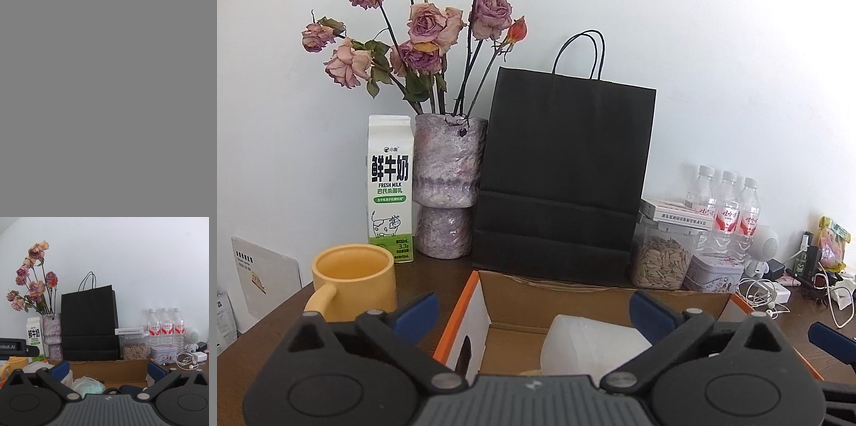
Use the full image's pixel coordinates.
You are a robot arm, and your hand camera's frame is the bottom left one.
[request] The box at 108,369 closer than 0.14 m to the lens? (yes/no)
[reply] no
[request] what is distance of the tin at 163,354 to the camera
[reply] ~0.403 m
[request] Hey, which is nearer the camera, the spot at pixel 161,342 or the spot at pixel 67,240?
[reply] the spot at pixel 161,342
